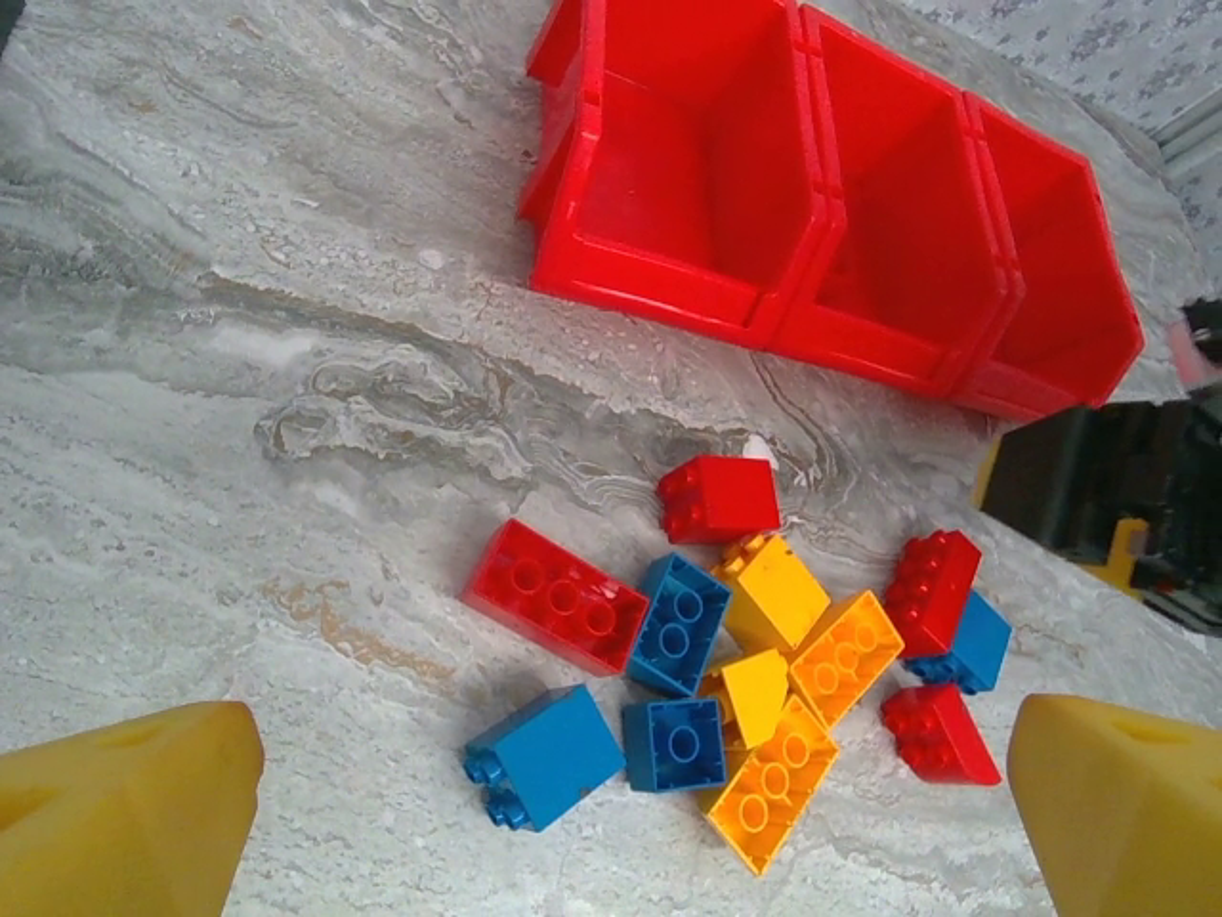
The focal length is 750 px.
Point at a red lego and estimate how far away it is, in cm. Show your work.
Location: (527, 583)
Opposite edges: (483, 557), (635, 642)
Size in the image = √((635 - 483)² + (642 - 557)²) = 174 px
Actual size ≈ 6.6 cm
Distance from the camera = focal length · actual size / size in the image = 750 · 6.6 / 174 = 28.4 cm
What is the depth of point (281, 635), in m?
0.25
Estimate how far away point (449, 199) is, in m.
0.34
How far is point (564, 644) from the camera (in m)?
0.27
